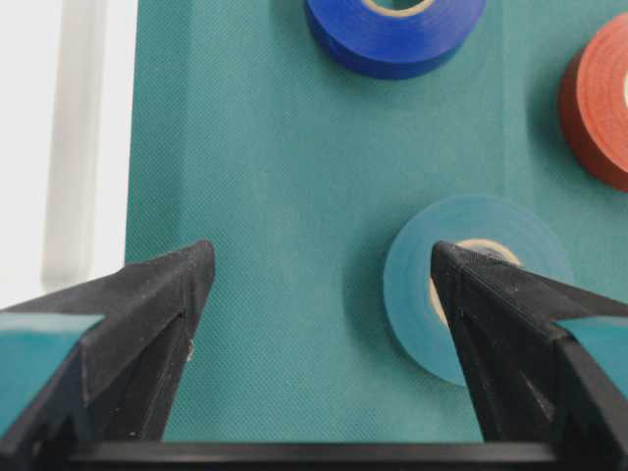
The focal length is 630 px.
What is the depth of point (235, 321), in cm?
24.0
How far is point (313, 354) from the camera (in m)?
0.239
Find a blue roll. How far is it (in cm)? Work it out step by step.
Pixel: (383, 43)
Edges: (316, 39), (464, 39)
Apparent size = 464 − 316 = 148 px
Physical size ≈ 5.9 cm
Distance = focal length × physical size / apparent size = 630 × 5.9 / 148 = 25.1 cm
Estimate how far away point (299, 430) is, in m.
0.234
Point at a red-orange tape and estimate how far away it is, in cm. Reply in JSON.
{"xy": [594, 87], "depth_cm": 24.1}
